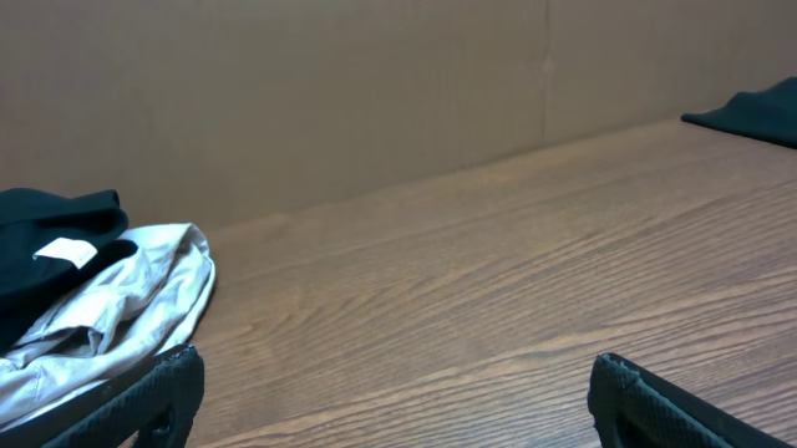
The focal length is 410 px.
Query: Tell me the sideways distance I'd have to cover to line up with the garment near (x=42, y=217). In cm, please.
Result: Roughly 33.4 centimeters left for the garment near (x=42, y=217).
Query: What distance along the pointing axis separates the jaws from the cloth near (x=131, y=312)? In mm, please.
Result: About 214 millimeters.
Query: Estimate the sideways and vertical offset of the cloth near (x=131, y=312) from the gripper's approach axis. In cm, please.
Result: Go 23.8 centimeters left and 15.5 centimeters down.
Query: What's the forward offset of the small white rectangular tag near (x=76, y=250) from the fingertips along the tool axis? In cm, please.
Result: Something like 21.3 centimeters.
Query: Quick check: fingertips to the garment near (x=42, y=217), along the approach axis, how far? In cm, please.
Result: Looks like 26.8 centimeters.
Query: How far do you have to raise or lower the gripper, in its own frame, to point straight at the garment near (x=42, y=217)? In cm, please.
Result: The gripper should go 8.6 centimeters down.
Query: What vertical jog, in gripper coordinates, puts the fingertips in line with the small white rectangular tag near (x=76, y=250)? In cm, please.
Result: Go 9.1 centimeters down.
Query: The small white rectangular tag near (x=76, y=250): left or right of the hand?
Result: Left, no doubt.
